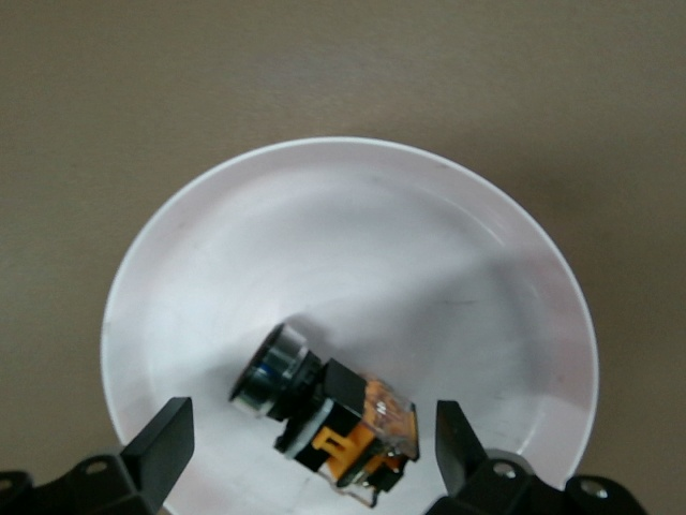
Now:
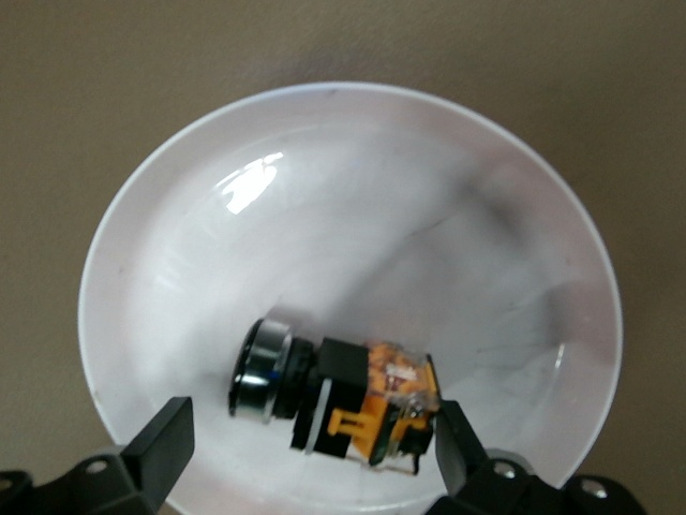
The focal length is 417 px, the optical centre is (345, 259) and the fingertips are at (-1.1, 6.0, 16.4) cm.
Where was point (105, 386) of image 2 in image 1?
[118, 321]
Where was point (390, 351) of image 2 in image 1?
[382, 389]
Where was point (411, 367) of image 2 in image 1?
[397, 410]
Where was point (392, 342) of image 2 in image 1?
[386, 382]
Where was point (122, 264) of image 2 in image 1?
[186, 220]
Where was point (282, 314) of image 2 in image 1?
[300, 324]
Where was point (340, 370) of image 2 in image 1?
[341, 394]
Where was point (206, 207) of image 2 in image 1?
[280, 204]
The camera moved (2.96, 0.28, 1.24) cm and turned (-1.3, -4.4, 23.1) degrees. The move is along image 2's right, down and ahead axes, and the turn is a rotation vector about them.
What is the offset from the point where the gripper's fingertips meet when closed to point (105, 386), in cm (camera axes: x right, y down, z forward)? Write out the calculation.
Same point in image 1: (118, 321)
Lens distortion: small
Corrected for the turn = (118, 321) rotated by (1.3, 4.4, -23.1) degrees = (197, 384)
Parallax in x = 197 − 105 = 92 px
Pixels from centre = 197 − 345 = -148 px
Depth = (focal length × move right − pixels from centre × move ahead) ÷ parallax = (417 × 2.96 − (-148) × 1.24) ÷ 92 = (1234.32 − (-183.52)) ÷ 92 = 1417.84 ÷ 92 = 15.4 cm
Right of the camera = (x − centre x) × depth ÷ focal length = (105 − 345) × 15.4 ÷ 417 = -8.9 cm
Down from the camera = (y − centre y) × depth ÷ focal length = (386 − 259) × 15.4 ÷ 417 = 4.7 cm
Offset = (right, down, depth) − fingertips = (-8.9, 4.7, 15.4) − (-1.1, 6.0, 16.4) = (-7.8, -1.3, -1.0) cm
Would closing now pinch that exact spot? no
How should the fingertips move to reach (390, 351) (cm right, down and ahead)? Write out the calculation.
Same point in image 1: (382, 389)
Lens distortion: small
Corrected for the turn = (382, 389) rotated by (1.3, 4.4, -23.1) degrees = (460, 349)
Parallax in x = 460 − 390 = 70 px
Pixels from centre = 460 − 345 = 115 px
Depth = (focal length × move right − pixels from centre × move ahead) ÷ parallax = (417 × 2.96 − 115 × 1.24) ÷ 70 = (1234.32 − 142.6) ÷ 70 = 1091.72 ÷ 70 = 15.6 cm
Right of the camera = (x − centre x) × depth ÷ focal length = (390 − 345) × 15.6 ÷ 417 = 1.7 cm
Down from the camera = (y − centre y) × depth ÷ focal length = (351 − 259) × 15.6 ÷ 417 = 3.4 cm
Offset = (right, down, depth) − fingertips = (1.7, 3.4, 15.6) − (-1.1, 6.0, 16.4) = (2.8, -2.6, -0.8) cm
Would closing now pinch that exact spot? no
